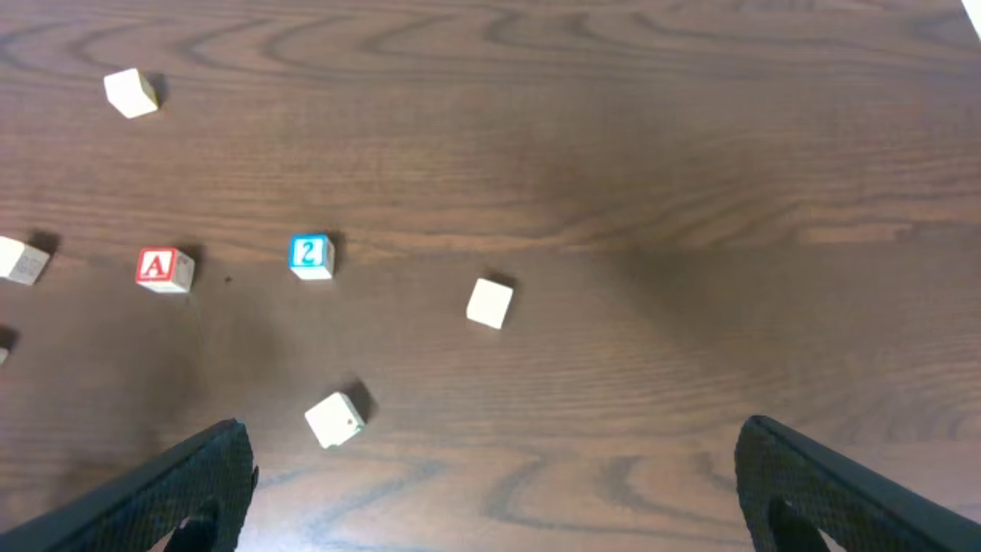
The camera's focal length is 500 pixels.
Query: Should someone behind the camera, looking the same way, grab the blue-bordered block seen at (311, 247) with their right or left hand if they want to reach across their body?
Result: Right
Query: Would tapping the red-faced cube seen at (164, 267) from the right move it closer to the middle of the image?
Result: No
